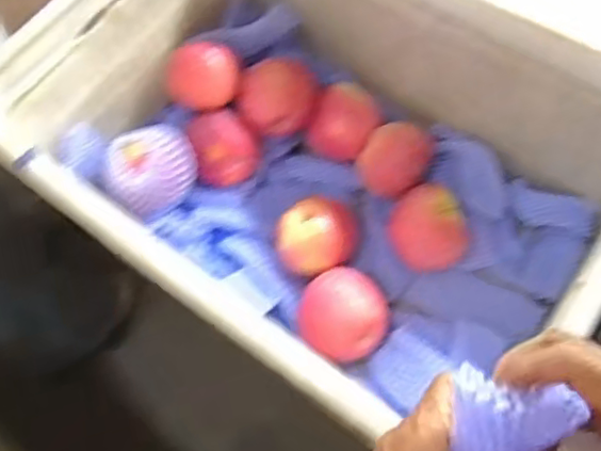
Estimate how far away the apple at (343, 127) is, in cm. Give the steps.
Endpoints: (360, 87), (327, 158)
True span ≈ 9.1 cm
Apparent span = sqrt((360 - 327)^2 + (158 - 87)^2) = 78 px
Focal length ≈ 660 px
Distance from the camera = focal length * true span / apparent span = 660 * 9.1 / 78 = 77.0 cm
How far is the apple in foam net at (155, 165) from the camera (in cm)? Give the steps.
Endpoints: (101, 171), (197, 171)
True span ≈ 9.8 cm
Apparent span = 197 - 101 = 96 px
Distance from the camera = focal length * true span / apparent span = 660 * 9.8 / 96 = 67.4 cm
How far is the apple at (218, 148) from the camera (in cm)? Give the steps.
Endpoints: (214, 110), (235, 185)
True span ≈ 8.4 cm
Apparent span = sqrt((235 - 214)^2 + (185 - 110)^2) = 78 px
Distance from the camera = focal length * true span / apparent span = 660 * 8.4 / 78 = 71.1 cm
